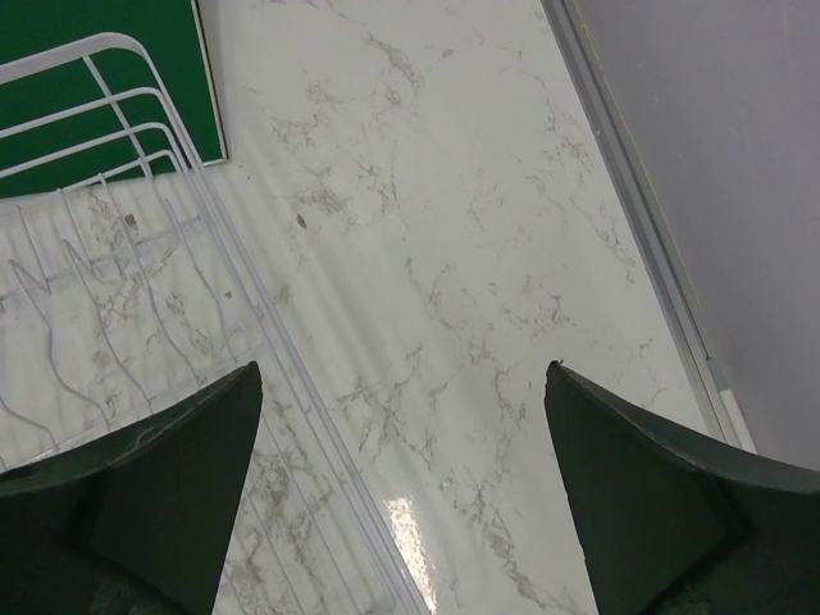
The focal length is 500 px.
Need the left-right offset of the dark green board near (35, 26) wrt the fingertips.
A. 28 centimetres left
B. 28 centimetres right
A
State the lateral offset of the dish rack near (135, 300) with respect to the gripper tips.
A. 20 centimetres left
B. 20 centimetres right
A
From the fingertips, how far forward (along the gripper axis) is the dark green board near (35, 26)?
A. 55 centimetres
B. 20 centimetres
C. 91 centimetres
D. 33 centimetres
D
Along the tool's pointing axis, how far past the tip is the dish rack near (135, 300)?
A. 75 centimetres
B. 16 centimetres
C. 35 centimetres
B
